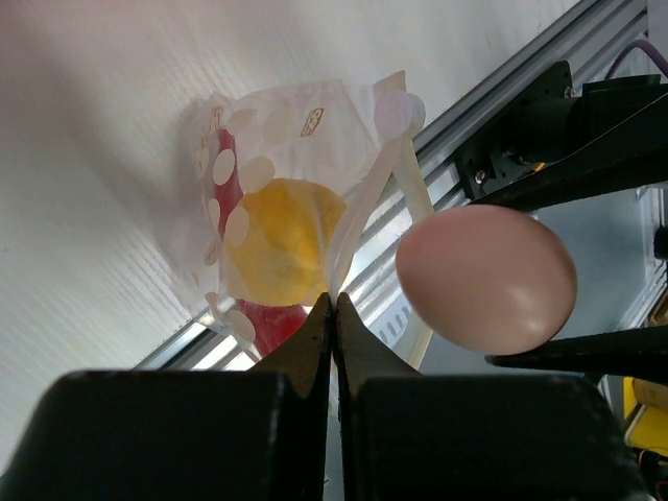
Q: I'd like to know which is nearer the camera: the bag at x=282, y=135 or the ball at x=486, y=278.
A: the ball
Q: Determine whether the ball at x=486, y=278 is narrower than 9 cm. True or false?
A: true
